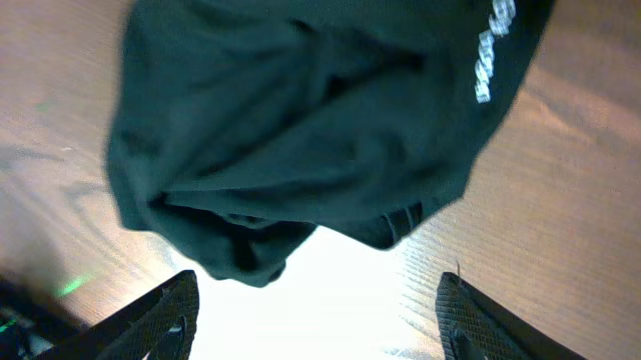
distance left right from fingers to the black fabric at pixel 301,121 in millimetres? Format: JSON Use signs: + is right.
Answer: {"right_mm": -9}
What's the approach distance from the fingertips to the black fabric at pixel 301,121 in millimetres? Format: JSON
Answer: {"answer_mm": 107}
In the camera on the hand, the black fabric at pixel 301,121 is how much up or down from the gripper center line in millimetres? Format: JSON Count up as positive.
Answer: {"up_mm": 25}
